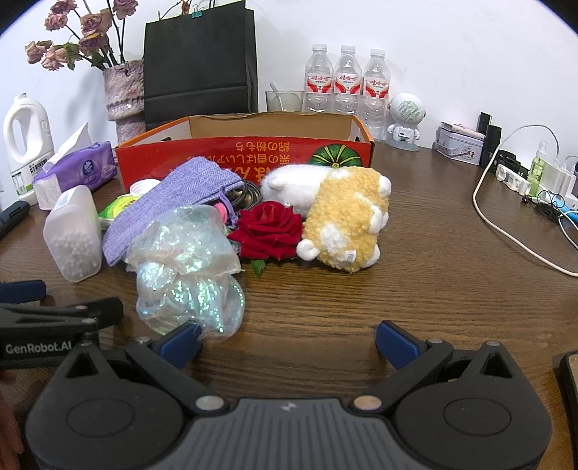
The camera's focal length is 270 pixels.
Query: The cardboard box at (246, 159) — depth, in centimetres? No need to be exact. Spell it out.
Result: twenty-eight centimetres
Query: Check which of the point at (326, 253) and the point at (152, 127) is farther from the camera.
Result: the point at (152, 127)
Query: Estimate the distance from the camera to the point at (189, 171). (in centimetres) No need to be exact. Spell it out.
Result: twenty-five centimetres
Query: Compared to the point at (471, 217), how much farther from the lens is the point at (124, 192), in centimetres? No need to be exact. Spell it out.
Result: five centimetres
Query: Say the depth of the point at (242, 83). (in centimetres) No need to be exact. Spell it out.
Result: forty-five centimetres
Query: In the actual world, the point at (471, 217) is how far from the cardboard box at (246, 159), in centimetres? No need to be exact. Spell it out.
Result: twenty-nine centimetres
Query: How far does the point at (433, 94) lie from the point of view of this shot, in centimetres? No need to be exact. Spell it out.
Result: forty-nine centimetres
